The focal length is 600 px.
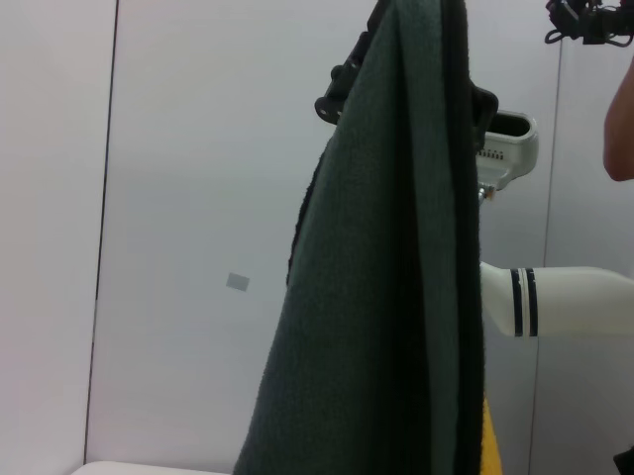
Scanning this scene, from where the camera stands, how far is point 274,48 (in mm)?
850

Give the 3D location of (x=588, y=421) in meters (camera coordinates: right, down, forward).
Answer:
(0.651, 0.424, 1.427)

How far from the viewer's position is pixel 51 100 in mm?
696

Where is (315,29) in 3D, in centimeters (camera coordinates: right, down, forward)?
(0.7, -29.7, 85.1)

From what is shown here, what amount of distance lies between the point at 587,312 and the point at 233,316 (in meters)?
0.476

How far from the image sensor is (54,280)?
0.732m

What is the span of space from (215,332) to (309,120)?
33.0 cm

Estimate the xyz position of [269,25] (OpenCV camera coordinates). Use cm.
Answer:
(-5.7, -30.1, 84.9)

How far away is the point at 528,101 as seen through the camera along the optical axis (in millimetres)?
1379

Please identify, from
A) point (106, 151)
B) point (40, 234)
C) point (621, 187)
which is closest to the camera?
point (40, 234)

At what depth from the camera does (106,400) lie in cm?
84.5

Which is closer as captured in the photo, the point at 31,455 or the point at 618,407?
the point at 31,455

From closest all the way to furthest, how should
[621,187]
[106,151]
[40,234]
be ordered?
[40,234], [106,151], [621,187]

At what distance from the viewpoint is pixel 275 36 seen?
85.0 cm

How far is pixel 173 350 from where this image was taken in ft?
2.795

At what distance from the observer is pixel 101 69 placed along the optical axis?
80.8 centimetres

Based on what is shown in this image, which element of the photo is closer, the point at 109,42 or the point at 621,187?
the point at 109,42

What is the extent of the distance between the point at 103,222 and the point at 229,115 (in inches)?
9.04

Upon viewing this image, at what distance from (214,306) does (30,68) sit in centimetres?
38.1

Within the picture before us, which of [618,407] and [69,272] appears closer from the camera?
[69,272]

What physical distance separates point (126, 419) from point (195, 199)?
322 mm

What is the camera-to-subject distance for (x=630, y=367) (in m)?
1.421

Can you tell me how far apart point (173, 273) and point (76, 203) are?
0.532ft
